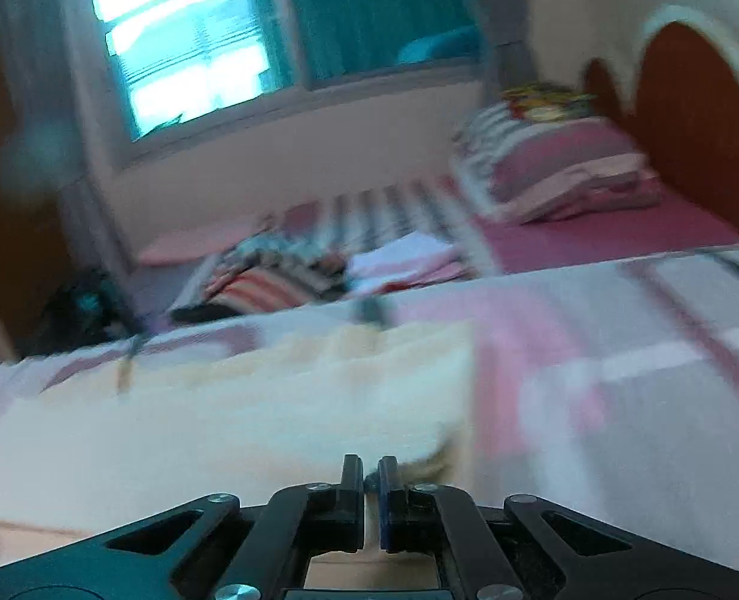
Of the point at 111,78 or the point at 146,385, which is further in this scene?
the point at 111,78

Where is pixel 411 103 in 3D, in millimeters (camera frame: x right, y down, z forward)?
(168, -796, 1673)

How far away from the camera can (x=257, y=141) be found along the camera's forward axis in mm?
1721

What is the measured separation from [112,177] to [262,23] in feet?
3.065

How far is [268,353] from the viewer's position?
1.055 ft

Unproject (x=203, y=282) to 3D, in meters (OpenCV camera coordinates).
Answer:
(-0.505, -0.064, 1.301)

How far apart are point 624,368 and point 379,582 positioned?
0.189 m

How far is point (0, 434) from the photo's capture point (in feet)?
0.985

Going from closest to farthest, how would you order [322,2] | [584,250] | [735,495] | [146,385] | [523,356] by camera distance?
1. [735,495]
2. [523,356]
3. [146,385]
4. [584,250]
5. [322,2]

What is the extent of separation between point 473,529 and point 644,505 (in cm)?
14.3

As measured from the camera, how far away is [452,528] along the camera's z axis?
0.073 m

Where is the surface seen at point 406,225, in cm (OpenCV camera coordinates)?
(11.0, -22.6, 132.8)

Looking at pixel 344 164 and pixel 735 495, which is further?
pixel 344 164

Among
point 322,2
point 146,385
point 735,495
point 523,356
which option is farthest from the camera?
point 322,2

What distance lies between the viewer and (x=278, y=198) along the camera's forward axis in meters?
1.810

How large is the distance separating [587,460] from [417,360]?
0.124 metres

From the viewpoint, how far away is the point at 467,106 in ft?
5.494

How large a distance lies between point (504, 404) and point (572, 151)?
108.5cm

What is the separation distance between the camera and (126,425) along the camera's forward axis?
0.282m

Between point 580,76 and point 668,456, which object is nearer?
point 668,456

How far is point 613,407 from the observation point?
213 mm

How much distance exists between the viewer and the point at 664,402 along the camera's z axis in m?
0.206

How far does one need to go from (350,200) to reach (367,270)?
2.577 ft
